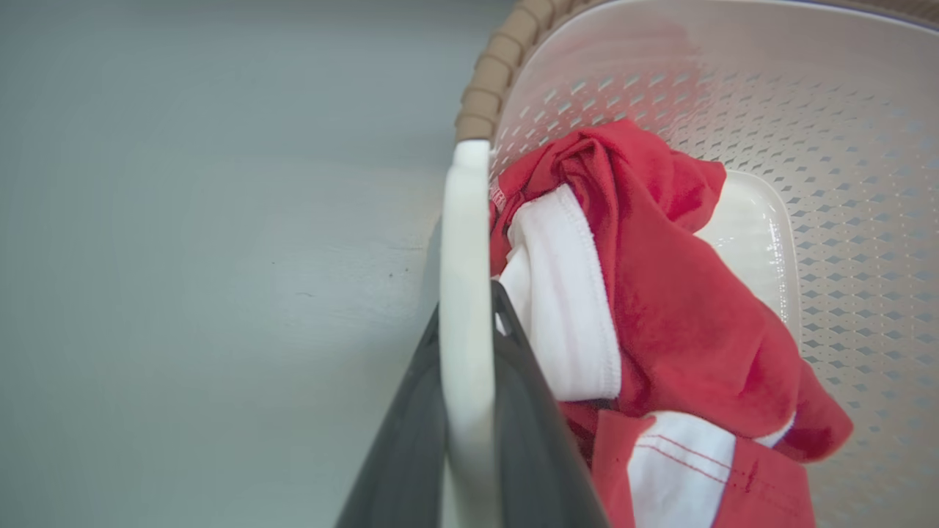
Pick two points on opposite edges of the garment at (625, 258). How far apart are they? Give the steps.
Actual size ≈ 14.2 cm
Endpoints: (565, 138), (729, 466)
Apparent size = √((729 − 565)² + (466 − 138)²) = 367 px
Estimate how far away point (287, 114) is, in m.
0.21
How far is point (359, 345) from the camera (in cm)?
22.3
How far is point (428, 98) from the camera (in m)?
0.23
